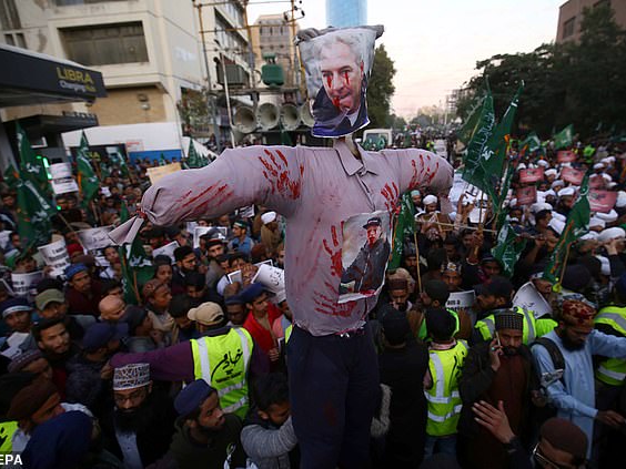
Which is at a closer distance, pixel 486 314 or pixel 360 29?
pixel 360 29

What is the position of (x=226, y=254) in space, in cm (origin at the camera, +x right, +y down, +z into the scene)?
(-115, 27, 489)

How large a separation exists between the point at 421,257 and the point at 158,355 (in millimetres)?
3739

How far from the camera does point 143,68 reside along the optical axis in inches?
981

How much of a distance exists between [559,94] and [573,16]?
12.2 meters

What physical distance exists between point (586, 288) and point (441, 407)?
247 centimetres

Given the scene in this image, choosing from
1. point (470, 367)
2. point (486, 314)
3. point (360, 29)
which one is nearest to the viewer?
point (360, 29)

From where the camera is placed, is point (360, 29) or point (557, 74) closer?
point (360, 29)

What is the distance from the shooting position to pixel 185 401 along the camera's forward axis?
2196mm

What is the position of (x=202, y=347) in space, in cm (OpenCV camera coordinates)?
(-83, 85, 275)

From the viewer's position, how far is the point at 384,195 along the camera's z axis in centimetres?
145

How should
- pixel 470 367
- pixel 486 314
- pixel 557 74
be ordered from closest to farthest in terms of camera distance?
1. pixel 470 367
2. pixel 486 314
3. pixel 557 74

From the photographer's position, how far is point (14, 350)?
11.2 ft

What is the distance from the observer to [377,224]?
1.41 m

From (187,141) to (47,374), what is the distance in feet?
88.6

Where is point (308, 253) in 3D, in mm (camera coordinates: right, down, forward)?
(-18, 72, 1366)

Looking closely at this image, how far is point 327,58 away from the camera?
4.42ft

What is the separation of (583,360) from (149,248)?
549 cm

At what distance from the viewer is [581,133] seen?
2325cm

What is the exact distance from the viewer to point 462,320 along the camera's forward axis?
3188 mm

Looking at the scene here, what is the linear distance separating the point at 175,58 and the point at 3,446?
97.0 feet

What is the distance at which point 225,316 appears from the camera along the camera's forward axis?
3.96 metres

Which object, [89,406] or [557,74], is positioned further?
[557,74]
